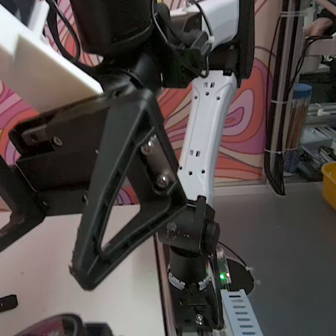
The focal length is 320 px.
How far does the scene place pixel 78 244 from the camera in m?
0.13

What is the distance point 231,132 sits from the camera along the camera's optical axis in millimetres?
803

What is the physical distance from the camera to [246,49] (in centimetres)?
51.6

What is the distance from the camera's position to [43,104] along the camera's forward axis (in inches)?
7.61

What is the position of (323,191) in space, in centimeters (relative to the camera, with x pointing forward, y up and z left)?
(77.4, -4.8, -31.9)

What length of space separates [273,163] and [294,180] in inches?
3.40

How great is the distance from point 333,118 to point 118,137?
1.15 m

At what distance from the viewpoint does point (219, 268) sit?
0.57 m

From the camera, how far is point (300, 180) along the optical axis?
85.5cm

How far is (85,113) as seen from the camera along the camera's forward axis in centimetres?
18.0

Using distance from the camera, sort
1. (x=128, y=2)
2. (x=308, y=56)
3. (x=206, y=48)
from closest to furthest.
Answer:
(x=128, y=2), (x=206, y=48), (x=308, y=56)

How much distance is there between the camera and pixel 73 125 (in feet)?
0.61

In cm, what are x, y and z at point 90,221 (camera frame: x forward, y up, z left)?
(13.4, -2.1, 3.4)

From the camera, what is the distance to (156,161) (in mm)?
179

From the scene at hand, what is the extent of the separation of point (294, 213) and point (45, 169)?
622 mm

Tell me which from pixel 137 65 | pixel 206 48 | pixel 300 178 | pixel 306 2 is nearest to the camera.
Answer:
pixel 137 65

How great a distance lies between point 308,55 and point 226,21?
1.146 feet

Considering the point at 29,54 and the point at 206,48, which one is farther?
the point at 206,48

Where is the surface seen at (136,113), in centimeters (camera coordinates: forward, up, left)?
(15.9, 2.5, 1.6)

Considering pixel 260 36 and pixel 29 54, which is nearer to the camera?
pixel 29 54

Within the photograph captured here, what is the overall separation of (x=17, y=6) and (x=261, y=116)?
27.63 inches

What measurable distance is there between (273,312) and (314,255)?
0.515 ft
